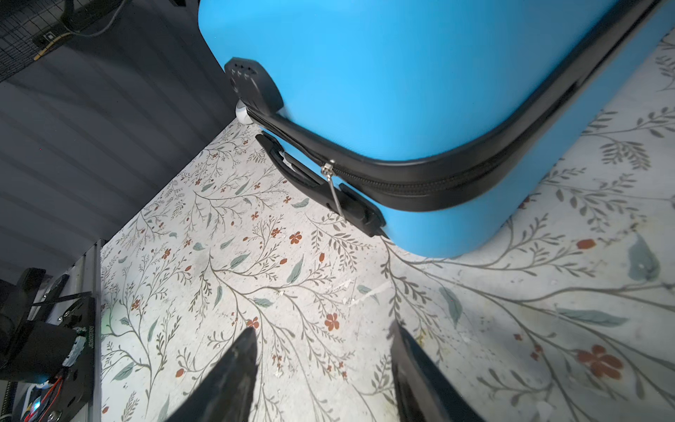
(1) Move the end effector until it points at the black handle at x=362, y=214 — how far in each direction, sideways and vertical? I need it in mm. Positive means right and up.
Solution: [25, 14]
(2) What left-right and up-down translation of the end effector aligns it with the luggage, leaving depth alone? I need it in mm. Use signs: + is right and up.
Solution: [36, 79]
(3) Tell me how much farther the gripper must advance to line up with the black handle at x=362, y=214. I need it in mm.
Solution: 72
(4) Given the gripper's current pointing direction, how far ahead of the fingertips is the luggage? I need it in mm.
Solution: 30
